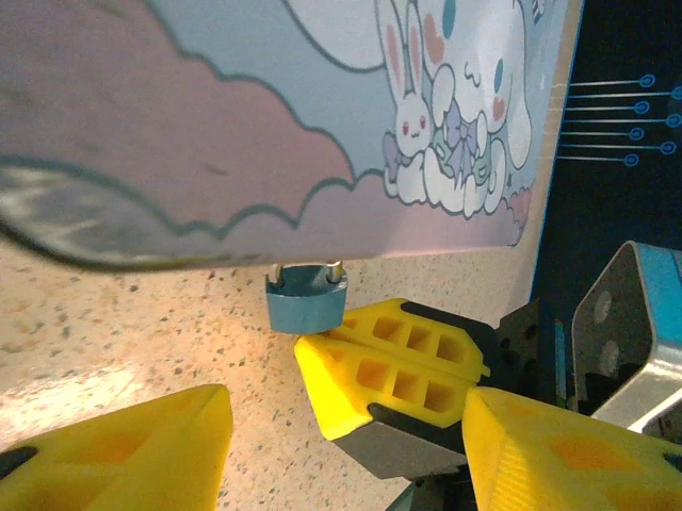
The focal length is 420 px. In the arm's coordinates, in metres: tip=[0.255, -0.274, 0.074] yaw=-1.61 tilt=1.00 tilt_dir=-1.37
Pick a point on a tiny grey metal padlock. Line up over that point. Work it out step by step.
Tiny grey metal padlock: at (306, 295)
Where the gripper would land: (175, 334)
Error right in the image ≈ 0.020 m
Error up in the image ≈ 0.014 m
Image right, in the arm's axes = (cos(yaw), sin(yaw)) = (cos(-1.61), sin(-1.61)) = (-0.039, -0.999)
Image up, in the arm's axes = (-sin(yaw), cos(yaw)) = (0.999, -0.039)
Move = error right × image right + error up × image up = 0.020 × (-0.039, -0.999) + 0.014 × (0.999, -0.039) = (0.013, -0.021) m
New position = tip + move = (0.255, -0.274) + (0.013, -0.021) = (0.268, -0.295) m
Distance to move = √(0.013² + (-0.021)²) = 0.025 m
Lined up before the move (within 0.02 m)? 0.025 ≥ 0.02, so no
